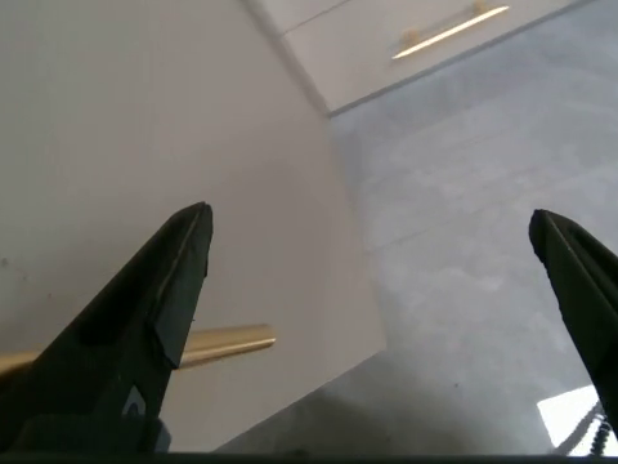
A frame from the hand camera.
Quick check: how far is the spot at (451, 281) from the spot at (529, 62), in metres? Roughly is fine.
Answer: 0.40m
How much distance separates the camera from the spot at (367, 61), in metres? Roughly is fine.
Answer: 0.57m
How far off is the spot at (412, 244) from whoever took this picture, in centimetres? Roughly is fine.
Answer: 71cm
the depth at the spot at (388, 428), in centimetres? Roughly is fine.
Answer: 67cm
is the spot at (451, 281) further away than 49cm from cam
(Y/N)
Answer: Y
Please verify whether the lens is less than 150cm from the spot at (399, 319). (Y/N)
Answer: Y
